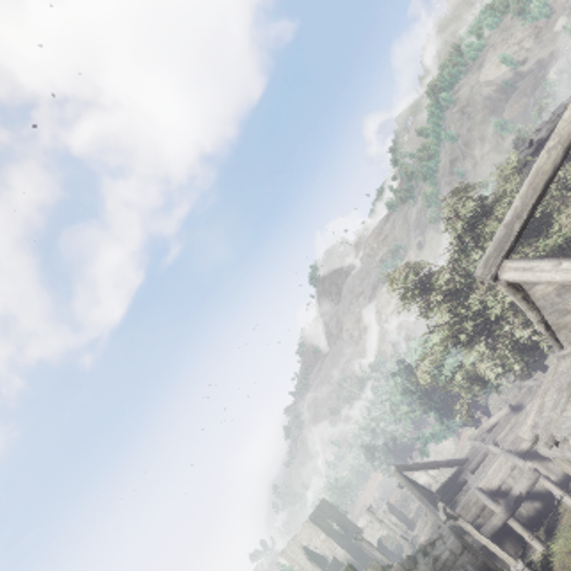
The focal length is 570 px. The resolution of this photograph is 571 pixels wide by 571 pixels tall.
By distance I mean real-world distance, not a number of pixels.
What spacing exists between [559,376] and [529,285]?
4396 mm

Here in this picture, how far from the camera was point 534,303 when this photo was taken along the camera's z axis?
12799 millimetres

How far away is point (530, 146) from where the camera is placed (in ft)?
99.0

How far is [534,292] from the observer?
12.2 m

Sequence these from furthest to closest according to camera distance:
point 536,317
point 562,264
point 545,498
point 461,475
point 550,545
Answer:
point 461,475, point 545,498, point 550,545, point 536,317, point 562,264

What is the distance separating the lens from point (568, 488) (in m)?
27.0

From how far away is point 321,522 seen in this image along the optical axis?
6244 centimetres

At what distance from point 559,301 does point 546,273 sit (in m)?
1.58

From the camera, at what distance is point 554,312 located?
12.7 metres

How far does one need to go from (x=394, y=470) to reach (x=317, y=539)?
109 feet

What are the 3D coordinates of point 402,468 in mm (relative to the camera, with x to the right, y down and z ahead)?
(6704, 10741, 33285)

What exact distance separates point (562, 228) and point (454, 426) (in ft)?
87.1

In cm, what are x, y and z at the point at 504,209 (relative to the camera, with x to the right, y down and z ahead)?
(850, -292, 2345)

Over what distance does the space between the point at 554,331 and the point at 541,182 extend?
4.02 meters

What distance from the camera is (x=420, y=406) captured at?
41.6m

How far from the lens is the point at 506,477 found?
90.8ft

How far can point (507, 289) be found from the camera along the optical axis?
39.8 feet

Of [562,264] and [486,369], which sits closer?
[562,264]

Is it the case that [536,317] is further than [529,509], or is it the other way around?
[529,509]

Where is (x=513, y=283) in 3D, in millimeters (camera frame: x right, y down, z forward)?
(4555, 9, 11999)

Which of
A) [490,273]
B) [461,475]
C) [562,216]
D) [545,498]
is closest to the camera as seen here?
[490,273]

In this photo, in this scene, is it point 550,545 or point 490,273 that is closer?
point 490,273

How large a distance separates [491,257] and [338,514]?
60.4 meters
